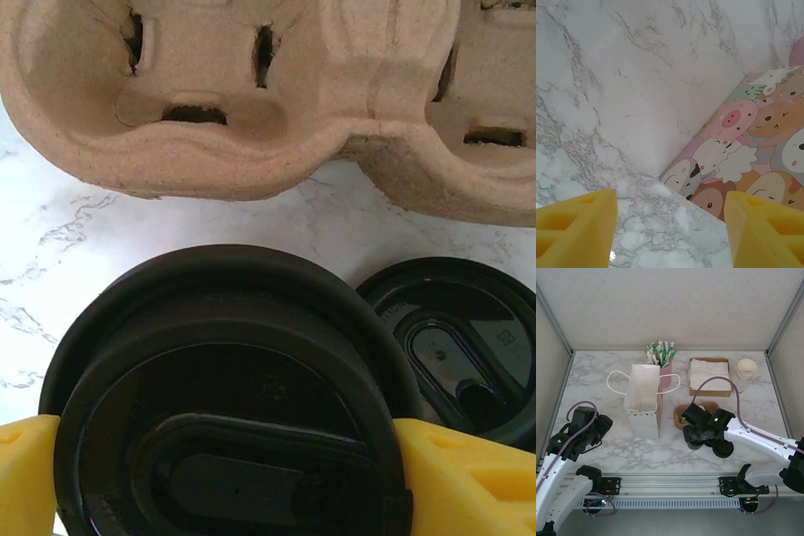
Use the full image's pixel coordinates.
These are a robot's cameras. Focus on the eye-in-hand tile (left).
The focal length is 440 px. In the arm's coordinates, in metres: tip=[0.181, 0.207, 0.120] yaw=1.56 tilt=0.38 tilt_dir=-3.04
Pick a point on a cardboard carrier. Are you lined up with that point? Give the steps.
Cardboard carrier: at (235, 122)
Where the gripper would land: (224, 438)
Gap right in the image: about 0.001 m
Gap up in the image: about 0.084 m
Image right, in the arm's axes = (cos(yaw), sin(yaw)) = (cos(1.56), sin(1.56)) = (0.011, 1.000)
Image up, in the arm's axes = (-sin(yaw), cos(yaw)) = (-1.000, 0.011)
Move = gap right * image right + gap up * image up = 0.001 * (0.011, 1.000) + 0.084 * (-1.000, 0.011) = (-0.084, 0.002) m
New position = tip + move = (0.181, 0.207) + (-0.084, 0.002) = (0.097, 0.209) m
Distance to move = sqrt((-0.084)^2 + 0.002^2) = 0.084 m
Lined up (within 0.02 m)? 0.084 >= 0.02, so no
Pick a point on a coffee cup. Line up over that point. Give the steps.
Coffee cup: at (222, 369)
Where the gripper would land: (224, 438)
Gap right in the image: about 0.001 m
Gap up in the image: about 0.017 m
Image right, in the arm's axes = (cos(yaw), sin(yaw)) = (cos(1.56), sin(1.56)) = (0.011, 1.000)
Image up, in the arm's axes = (-sin(yaw), cos(yaw)) = (-1.000, 0.011)
Move = gap right * image right + gap up * image up = 0.001 * (0.011, 1.000) + 0.017 * (-1.000, 0.011) = (-0.017, 0.001) m
New position = tip + move = (0.181, 0.207) + (-0.017, 0.001) = (0.164, 0.208) m
Distance to move = sqrt((-0.017)^2 + 0.001^2) = 0.017 m
Already lined up (within 0.02 m)? 0.017 < 0.02, so yes
